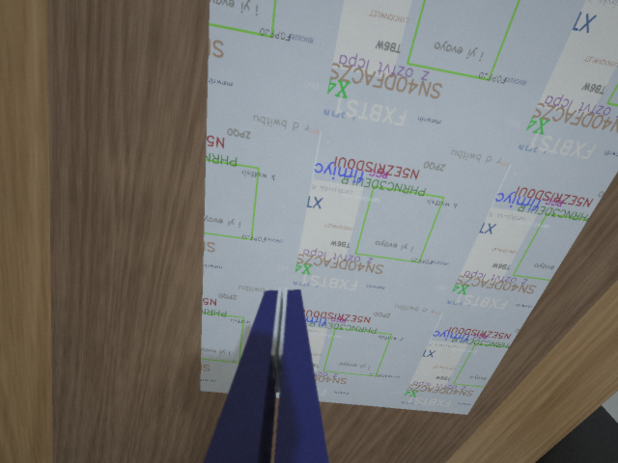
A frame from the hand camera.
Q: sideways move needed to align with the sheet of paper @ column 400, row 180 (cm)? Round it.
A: Right by 6 cm
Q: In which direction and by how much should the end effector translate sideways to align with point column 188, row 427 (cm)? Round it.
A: Left by 9 cm
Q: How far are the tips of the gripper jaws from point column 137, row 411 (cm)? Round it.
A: Approx. 21 cm
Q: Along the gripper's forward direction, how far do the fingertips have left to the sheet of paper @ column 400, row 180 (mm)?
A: Approx. 68 mm
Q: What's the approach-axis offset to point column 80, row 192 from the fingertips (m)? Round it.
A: Approx. 0.07 m
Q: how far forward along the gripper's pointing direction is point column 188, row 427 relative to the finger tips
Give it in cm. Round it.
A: Approx. 6 cm
